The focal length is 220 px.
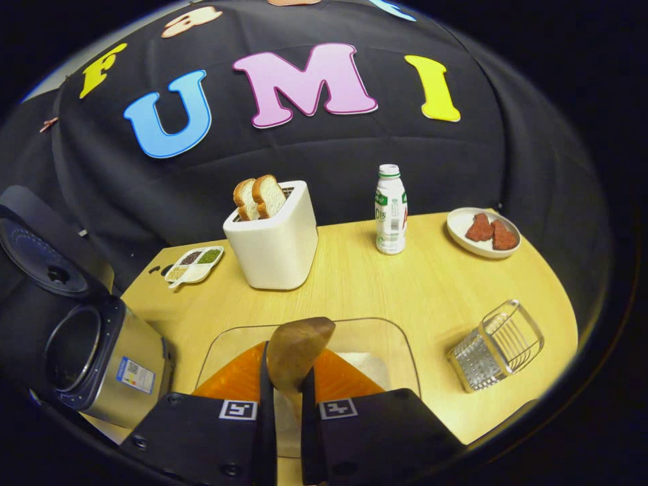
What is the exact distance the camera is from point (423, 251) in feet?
1.464

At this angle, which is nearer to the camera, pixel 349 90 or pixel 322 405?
pixel 322 405

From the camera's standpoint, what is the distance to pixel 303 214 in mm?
414

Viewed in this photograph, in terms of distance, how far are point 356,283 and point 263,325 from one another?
186 millimetres

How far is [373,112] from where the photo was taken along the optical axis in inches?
19.81

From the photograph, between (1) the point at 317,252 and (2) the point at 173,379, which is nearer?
(2) the point at 173,379

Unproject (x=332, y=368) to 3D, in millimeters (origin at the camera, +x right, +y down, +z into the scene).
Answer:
(8, 76, 99)

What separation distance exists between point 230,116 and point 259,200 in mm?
377

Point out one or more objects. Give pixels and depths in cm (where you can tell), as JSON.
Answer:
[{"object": "wire chopstick holder", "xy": [497, 344]}, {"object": "white toaster", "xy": [275, 237], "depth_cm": 33.2}, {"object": "small bottle", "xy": [390, 210], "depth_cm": 39.2}, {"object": "clear container", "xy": [392, 337]}, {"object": "wooden spoon", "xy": [298, 347], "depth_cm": 8.7}, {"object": "open rice cooker", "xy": [102, 358]}]

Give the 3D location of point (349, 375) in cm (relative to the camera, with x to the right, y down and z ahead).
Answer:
(1.7, 7.6, 9.2)

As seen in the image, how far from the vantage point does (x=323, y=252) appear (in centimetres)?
50.2

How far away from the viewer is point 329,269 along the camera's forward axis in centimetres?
44.6

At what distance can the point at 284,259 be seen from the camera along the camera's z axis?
0.361 m

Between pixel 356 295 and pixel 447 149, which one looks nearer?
pixel 356 295

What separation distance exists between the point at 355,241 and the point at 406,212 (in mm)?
158

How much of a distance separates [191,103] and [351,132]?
472 mm

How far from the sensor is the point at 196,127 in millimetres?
458

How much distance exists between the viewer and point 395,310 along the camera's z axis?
326 millimetres
